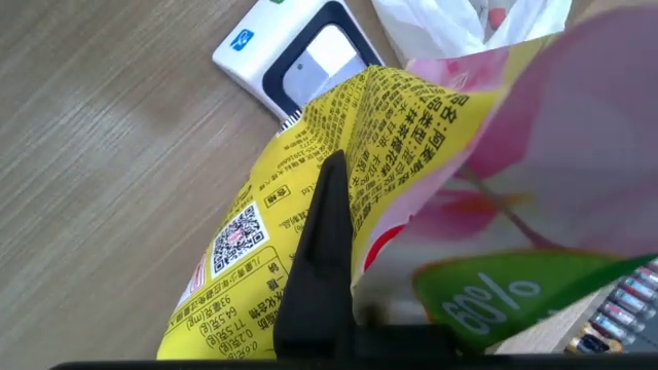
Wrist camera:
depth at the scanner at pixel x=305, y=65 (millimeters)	246
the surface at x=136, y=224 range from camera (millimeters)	296
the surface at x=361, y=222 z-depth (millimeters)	75
